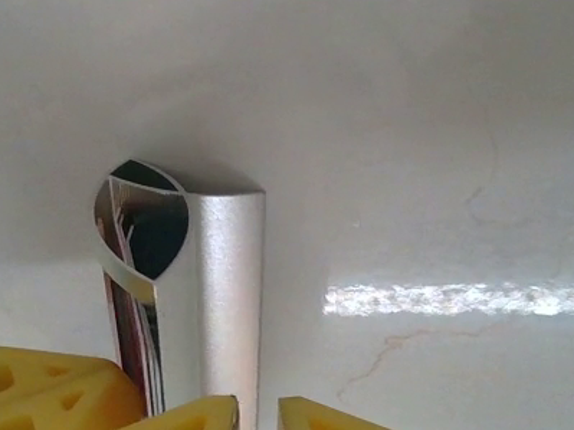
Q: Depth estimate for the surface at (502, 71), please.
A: 10.8 cm
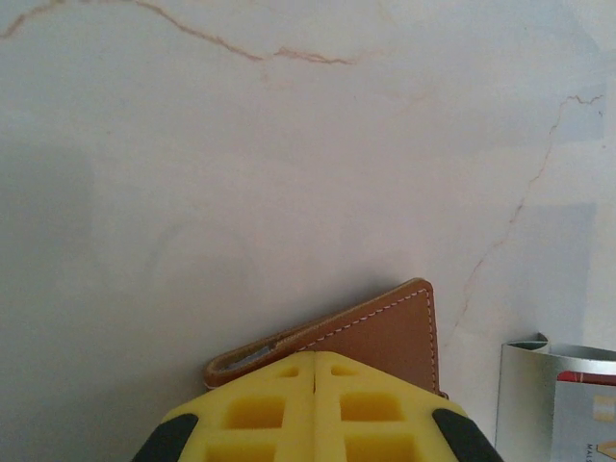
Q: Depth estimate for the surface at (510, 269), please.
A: 18.0 cm
